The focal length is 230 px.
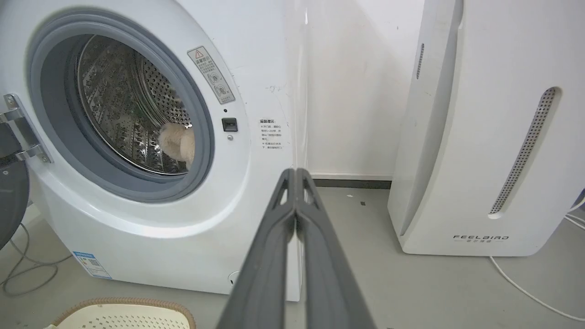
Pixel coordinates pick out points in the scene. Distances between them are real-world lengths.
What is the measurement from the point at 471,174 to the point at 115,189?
2.510ft

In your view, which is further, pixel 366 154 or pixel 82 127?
pixel 366 154

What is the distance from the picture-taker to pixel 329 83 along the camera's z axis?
786 millimetres

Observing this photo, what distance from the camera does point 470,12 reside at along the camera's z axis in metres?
0.358

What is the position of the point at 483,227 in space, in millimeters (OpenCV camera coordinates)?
(502, 171, 569)

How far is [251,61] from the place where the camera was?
0.283 m

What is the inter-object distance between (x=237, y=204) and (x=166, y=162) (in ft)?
1.389

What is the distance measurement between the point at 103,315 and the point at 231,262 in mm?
283

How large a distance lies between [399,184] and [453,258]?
26.9 centimetres

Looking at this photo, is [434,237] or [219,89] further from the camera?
[434,237]

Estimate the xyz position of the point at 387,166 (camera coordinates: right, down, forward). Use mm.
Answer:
(390, 17, 905)

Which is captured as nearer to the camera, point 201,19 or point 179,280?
point 201,19

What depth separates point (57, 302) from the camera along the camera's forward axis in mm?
589

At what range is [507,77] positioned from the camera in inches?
15.33

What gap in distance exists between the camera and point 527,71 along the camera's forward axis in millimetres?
379

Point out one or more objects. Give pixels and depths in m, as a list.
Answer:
- wall (356, 91): 0.787 m
- dark skirting strip (352, 184): 0.968 m
- white appliance (480, 137): 0.446 m

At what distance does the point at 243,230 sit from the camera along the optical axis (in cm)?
43.6

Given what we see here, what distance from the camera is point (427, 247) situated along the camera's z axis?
64.1cm
